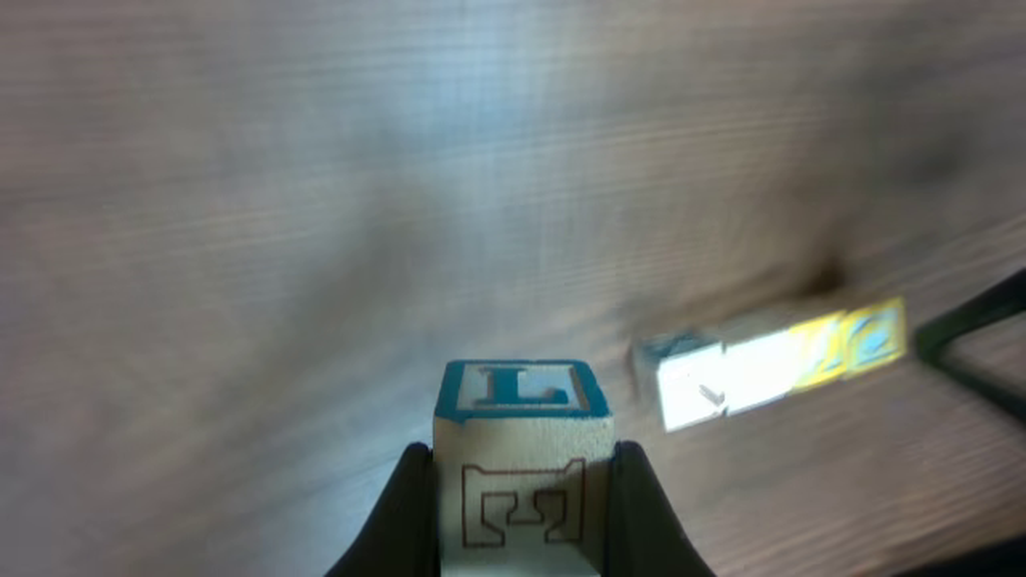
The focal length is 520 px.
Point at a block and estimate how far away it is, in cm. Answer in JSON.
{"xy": [525, 439], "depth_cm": 8.3}
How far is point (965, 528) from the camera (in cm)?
30.5
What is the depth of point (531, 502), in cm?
8.4
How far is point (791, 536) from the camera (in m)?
0.281
